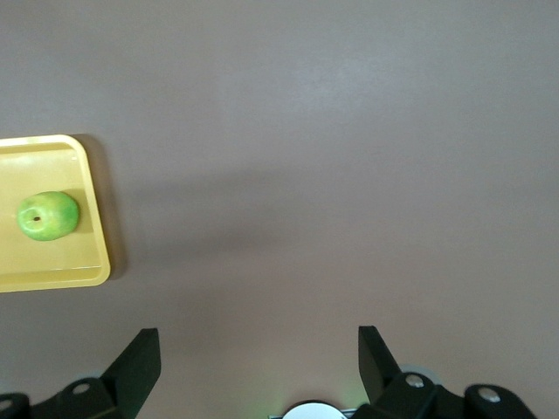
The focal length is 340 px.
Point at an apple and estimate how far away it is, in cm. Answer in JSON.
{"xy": [48, 216], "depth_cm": 51.8}
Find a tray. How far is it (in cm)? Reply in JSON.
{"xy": [88, 278], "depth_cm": 59.0}
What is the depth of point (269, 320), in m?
0.640
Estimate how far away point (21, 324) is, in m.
0.646
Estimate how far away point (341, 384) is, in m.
0.676
